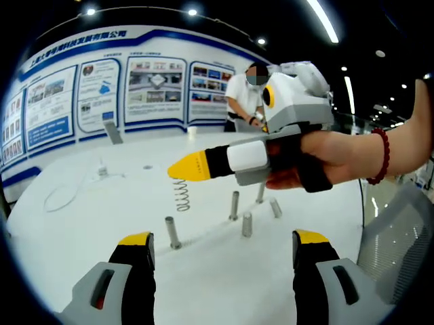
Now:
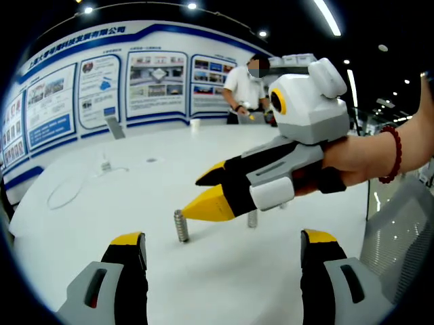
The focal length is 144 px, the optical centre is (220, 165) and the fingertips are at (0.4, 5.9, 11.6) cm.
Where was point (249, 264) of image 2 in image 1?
[242, 270]
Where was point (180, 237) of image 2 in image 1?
[171, 243]
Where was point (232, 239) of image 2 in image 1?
[225, 246]
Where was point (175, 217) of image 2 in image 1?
[166, 223]
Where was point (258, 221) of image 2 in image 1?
[252, 230]
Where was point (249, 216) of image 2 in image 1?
[244, 225]
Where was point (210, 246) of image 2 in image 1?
[202, 253]
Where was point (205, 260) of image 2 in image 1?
[197, 265]
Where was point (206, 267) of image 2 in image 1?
[198, 272]
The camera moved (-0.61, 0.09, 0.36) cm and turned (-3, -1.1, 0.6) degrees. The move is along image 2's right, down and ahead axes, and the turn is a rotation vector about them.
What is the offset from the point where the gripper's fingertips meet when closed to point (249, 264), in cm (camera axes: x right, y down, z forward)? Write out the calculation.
Same point in image 1: (242, 270)
Lens distortion: too large to triangulate
Depth ≈ 15.5 cm
Right of the camera ≈ 3.9 cm
Down from the camera ≈ 13.0 cm
From the fingertips = (right, down, depth) − fingertips = (3.9, 13.0, 15.5) − (0.4, 5.9, 11.6) = (3.5, 7.1, 3.9) cm
Between the fingers? no
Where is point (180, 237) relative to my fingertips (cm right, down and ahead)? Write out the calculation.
Same point in image 1: (171, 243)
Lens distortion: too large to triangulate
Depth ≈ 18.4 cm
Right of the camera ≈ -5.9 cm
Down from the camera ≈ 10.3 cm
From the fingertips = (right, down, depth) − fingertips = (-5.9, 10.3, 18.4) − (0.4, 5.9, 11.6) = (-6.3, 4.4, 6.8) cm
Between the fingers? no
